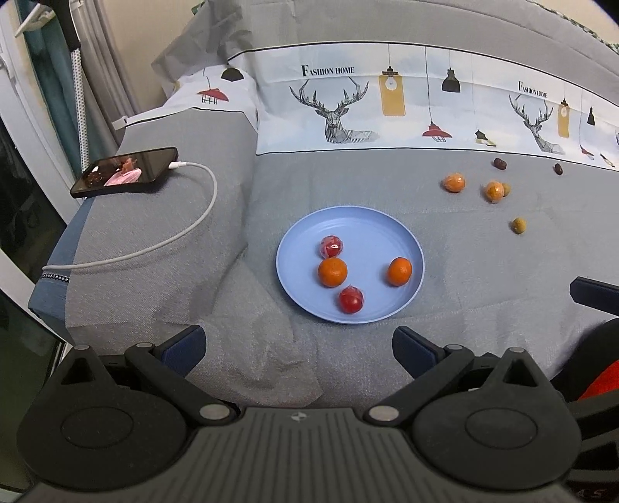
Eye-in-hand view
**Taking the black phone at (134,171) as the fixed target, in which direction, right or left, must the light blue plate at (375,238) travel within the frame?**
left

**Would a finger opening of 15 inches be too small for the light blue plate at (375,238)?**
no

